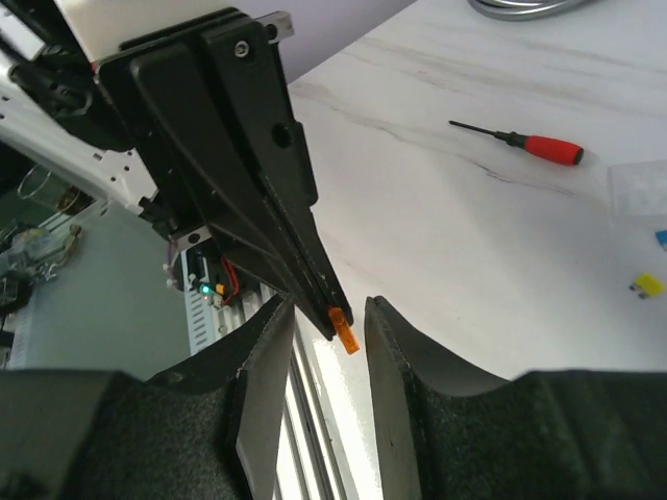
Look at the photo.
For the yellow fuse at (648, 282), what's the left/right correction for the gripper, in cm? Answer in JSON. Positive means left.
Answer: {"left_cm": -27.6}
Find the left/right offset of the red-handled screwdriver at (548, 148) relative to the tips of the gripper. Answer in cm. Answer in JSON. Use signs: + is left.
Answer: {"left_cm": -22.9}
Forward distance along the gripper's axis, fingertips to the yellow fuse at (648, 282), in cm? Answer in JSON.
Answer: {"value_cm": 12.3}
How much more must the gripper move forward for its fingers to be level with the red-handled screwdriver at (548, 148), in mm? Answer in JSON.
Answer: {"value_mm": 277}
